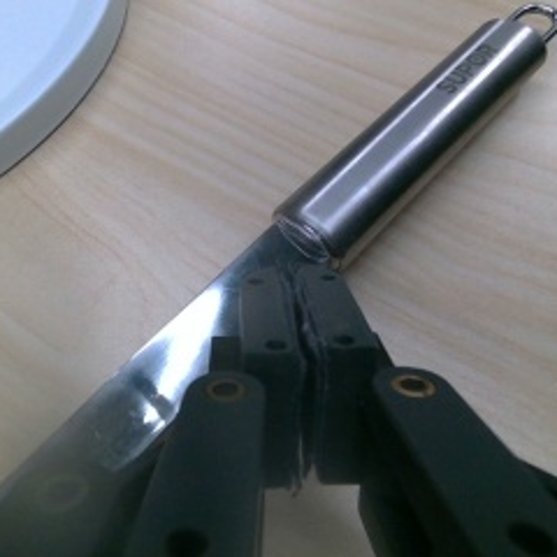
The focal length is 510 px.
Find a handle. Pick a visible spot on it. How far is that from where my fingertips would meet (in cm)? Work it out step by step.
Where the fingertips would meet: at (282, 307), depth ≈ 11.2 cm
Handle: at (358, 191), depth ≈ 11.2 cm
Ahead = object depth - fingertip depth = 11.2 - 11.2 = 0.0 cm
Right of the fingertips ≈ 1.7 cm
Down from the fingertips ≈ -2.6 cm
Distance = sqrt(ahead^2 + right^2 + down^2) = sqrt(0.0^2 + 1.7^2 + (-2.6)^2) = 3.1 cm
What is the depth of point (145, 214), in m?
0.141
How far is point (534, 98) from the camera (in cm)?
15.3
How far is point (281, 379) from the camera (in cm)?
7.5
